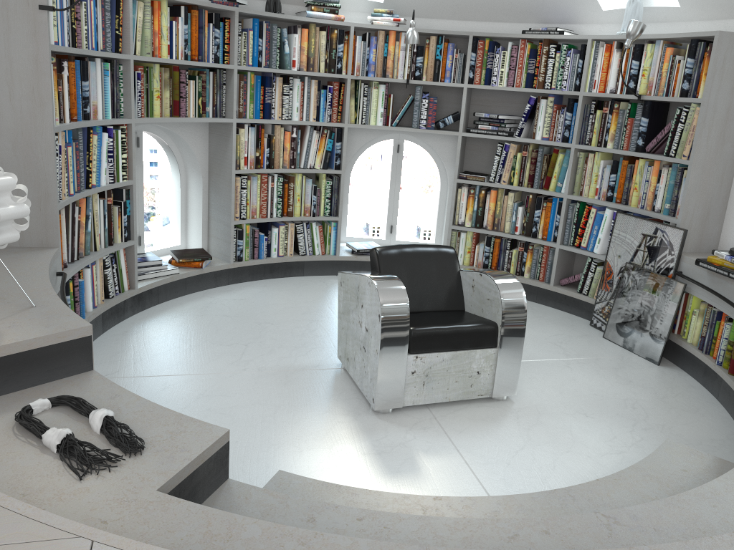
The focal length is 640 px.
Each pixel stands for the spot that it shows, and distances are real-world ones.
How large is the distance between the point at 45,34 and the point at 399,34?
290 centimetres

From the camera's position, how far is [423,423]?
3.12 meters

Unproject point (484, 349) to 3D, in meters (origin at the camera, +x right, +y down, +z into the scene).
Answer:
(0.61, 0.48, 3.28)

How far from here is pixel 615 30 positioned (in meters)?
4.74

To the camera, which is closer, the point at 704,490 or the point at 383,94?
the point at 704,490

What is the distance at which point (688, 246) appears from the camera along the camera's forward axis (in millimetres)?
4123

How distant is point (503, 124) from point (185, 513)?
4138 millimetres

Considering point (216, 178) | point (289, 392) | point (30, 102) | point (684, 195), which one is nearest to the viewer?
point (30, 102)

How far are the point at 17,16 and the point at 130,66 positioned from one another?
99cm

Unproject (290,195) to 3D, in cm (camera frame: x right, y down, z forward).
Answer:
(-62, -49, 514)

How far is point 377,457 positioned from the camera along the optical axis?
9.22 ft

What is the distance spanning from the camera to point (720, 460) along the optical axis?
8.75ft

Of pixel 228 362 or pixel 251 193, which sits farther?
pixel 251 193

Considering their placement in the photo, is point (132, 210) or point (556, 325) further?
point (556, 325)

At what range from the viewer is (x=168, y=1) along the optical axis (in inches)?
166

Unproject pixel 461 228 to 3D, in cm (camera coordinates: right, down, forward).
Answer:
(79, -23, 532)

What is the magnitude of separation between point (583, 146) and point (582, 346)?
148cm

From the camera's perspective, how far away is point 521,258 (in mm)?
5189

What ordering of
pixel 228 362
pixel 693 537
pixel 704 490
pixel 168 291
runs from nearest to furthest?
pixel 693 537 → pixel 704 490 → pixel 228 362 → pixel 168 291

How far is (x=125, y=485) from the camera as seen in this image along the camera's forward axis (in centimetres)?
166

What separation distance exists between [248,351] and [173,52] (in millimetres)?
2055

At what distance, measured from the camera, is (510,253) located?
5.23 m

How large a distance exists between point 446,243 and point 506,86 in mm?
1351
